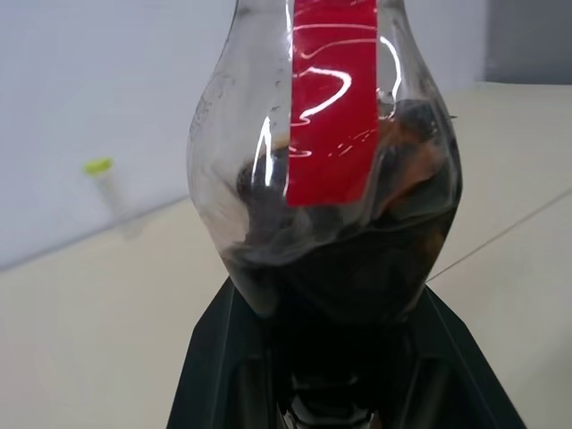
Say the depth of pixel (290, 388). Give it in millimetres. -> I'd estimate 67 mm.
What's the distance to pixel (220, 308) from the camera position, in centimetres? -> Roughly 6.8 cm from the viewpoint.
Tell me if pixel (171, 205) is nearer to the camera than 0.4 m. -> no
